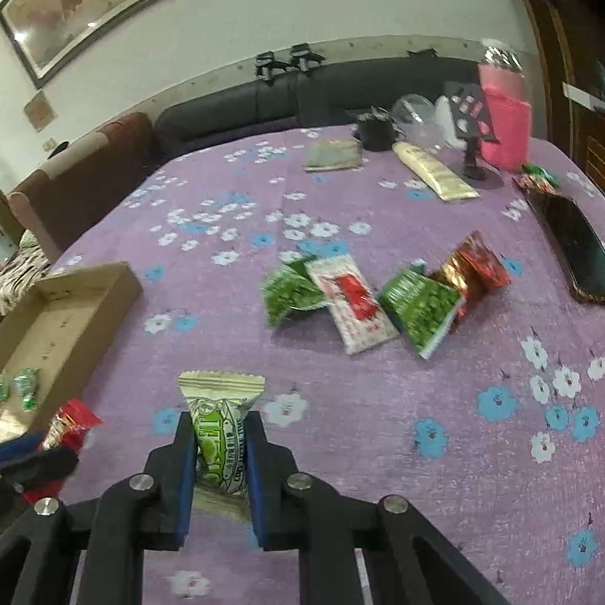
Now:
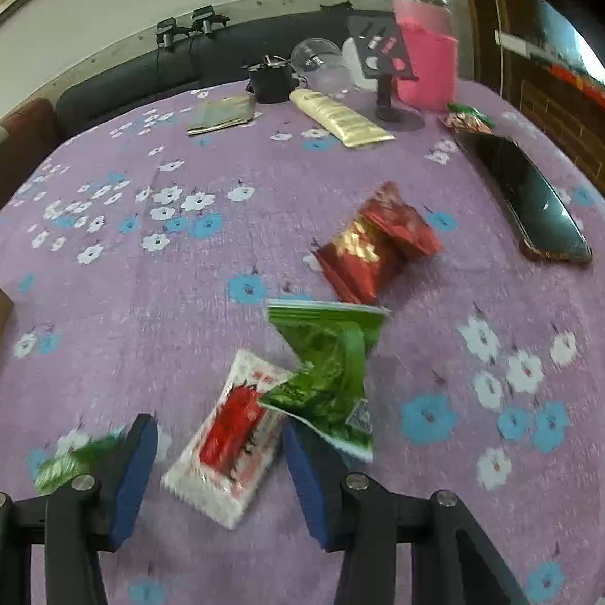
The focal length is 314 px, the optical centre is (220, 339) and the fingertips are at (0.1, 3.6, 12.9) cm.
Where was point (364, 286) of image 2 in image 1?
[456, 307]
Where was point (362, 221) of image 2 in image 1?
[457, 258]
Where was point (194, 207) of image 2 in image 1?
[322, 234]
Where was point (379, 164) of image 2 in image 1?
[467, 216]
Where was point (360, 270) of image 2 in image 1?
[454, 295]
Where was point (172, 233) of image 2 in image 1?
[305, 252]
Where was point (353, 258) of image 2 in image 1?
[449, 284]
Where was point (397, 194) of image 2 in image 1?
[482, 241]
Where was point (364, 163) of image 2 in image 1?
[455, 214]
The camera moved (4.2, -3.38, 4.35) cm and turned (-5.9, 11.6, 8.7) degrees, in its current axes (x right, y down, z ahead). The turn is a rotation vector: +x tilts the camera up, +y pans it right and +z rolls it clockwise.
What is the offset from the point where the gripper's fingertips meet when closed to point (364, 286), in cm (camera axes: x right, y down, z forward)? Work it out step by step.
Same point in image 1: (456, 307)
Lens distortion: too large to triangulate
Estimated depth ≈ 14.1 cm
Right of the camera ≈ 7.0 cm
Down from the camera ≈ -2.6 cm
Offset = (right, down, depth) - fingertips = (7.0, -2.6, 14.1) - (0.1, 3.6, 12.9) = (6.9, -6.2, 1.2) cm
Between the fingers? no
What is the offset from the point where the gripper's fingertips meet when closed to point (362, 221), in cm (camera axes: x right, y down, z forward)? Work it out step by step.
Same point in image 1: (457, 258)
Lens distortion: too large to triangulate
Estimated depth ≈ 13.5 cm
Right of the camera ≈ 6.9 cm
Down from the camera ≈ -5.7 cm
Offset = (right, down, depth) - fingertips = (6.9, -5.7, 13.5) - (0.1, 3.6, 12.9) = (6.8, -9.3, 0.6) cm
Between the fingers? no
